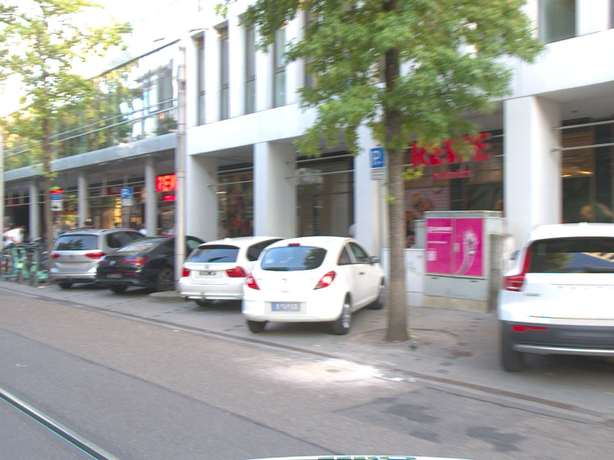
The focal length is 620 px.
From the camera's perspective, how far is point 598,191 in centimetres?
1391

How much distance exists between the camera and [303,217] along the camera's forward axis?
2182 cm

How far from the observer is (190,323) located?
1141 centimetres

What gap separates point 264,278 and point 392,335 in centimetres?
218

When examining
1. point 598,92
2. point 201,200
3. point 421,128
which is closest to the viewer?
point 421,128

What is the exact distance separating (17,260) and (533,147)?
17.0 metres

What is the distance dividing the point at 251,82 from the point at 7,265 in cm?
1042

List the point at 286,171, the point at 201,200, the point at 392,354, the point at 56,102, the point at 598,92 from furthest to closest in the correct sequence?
the point at 201,200 > the point at 56,102 > the point at 286,171 > the point at 598,92 > the point at 392,354

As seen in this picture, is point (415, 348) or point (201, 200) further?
point (201, 200)

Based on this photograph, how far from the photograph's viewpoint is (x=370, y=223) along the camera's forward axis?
46.8 feet

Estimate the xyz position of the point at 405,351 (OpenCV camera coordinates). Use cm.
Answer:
(133, 157, 832)

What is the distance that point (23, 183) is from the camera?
1383 inches

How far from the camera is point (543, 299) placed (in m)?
6.47

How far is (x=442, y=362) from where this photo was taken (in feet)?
25.3

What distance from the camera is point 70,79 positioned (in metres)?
19.6

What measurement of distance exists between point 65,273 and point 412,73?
12.9 m

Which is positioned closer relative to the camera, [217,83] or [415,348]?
[415,348]

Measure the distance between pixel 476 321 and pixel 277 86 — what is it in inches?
380

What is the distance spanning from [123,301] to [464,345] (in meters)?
9.08

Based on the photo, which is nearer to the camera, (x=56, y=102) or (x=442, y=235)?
(x=442, y=235)

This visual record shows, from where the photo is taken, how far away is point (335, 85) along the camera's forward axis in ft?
30.6

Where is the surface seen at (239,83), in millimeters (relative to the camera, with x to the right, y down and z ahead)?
(-1981, -4100, 18261)

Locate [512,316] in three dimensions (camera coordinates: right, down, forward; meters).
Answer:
(2.25, 0.90, 6.71)
